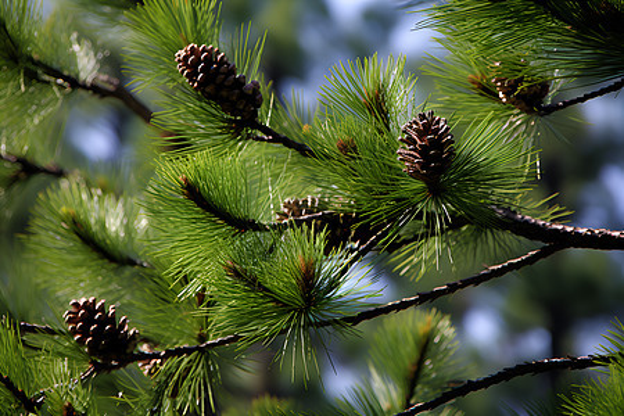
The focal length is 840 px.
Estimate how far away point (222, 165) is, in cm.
57.5
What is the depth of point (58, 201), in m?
0.76
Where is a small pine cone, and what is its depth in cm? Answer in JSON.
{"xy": [219, 81], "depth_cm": 58.3}
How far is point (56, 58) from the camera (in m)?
0.78
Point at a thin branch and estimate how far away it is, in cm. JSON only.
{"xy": [354, 319], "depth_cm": 57.4}
